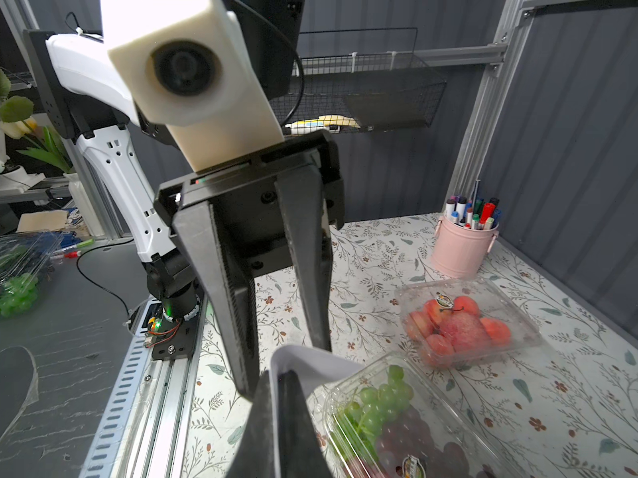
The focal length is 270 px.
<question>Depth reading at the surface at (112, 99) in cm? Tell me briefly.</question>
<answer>From the lens, the surface at (112, 99) is about 28.4 cm away.</answer>
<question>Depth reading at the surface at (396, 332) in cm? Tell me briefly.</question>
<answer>From the lens, the surface at (396, 332) is about 50.3 cm away.</answer>
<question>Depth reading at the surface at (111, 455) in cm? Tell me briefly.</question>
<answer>From the lens, the surface at (111, 455) is about 31.9 cm away.</answer>
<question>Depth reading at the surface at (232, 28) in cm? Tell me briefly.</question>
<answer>From the lens, the surface at (232, 28) is about 8.3 cm away.</answer>
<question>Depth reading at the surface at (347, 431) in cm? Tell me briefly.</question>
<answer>From the lens, the surface at (347, 431) is about 34.3 cm away.</answer>
